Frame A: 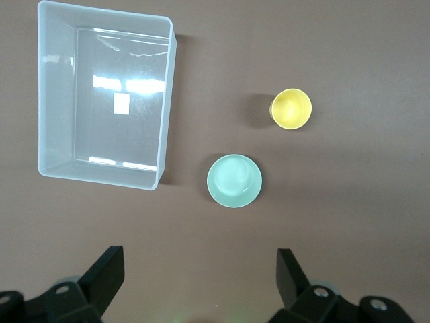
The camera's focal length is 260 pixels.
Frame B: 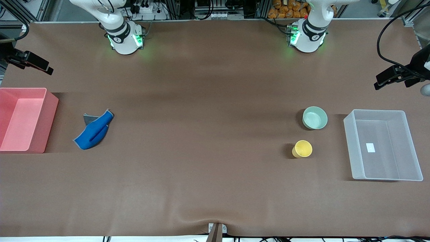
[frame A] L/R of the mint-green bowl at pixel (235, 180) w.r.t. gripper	right
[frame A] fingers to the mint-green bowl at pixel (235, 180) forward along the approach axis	0.45 metres
